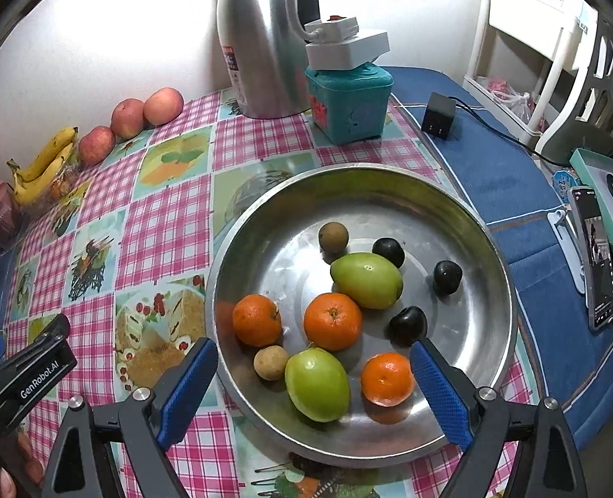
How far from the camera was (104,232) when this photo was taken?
26.1 cm

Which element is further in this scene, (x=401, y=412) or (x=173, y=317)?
(x=173, y=317)

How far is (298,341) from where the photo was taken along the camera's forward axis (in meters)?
0.183

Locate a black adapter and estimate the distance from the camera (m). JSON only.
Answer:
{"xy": [437, 115], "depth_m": 0.259}

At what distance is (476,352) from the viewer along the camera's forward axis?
5.99 inches

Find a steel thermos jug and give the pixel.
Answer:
[267, 49]

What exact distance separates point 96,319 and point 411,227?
337mm

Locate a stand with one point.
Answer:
(570,253)

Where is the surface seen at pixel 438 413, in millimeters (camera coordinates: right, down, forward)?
(48, 58, 70)

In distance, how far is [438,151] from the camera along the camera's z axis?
27.0 centimetres

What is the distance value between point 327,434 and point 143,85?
0.577 m

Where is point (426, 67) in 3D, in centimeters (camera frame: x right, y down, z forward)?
(25.5, -40.3, 41.3)

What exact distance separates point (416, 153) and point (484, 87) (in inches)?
13.88

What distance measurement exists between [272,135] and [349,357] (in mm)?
269

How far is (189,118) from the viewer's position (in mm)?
367

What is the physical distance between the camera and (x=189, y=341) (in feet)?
0.620

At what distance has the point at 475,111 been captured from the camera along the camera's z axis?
1.063ft

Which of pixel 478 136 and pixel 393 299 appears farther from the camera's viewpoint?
pixel 478 136

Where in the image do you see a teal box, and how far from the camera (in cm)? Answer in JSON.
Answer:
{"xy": [349, 104], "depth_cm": 23.1}

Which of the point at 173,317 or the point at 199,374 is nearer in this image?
the point at 199,374

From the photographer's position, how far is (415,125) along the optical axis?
0.299 metres

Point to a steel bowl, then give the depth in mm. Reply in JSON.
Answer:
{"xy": [473, 250], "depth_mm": 185}
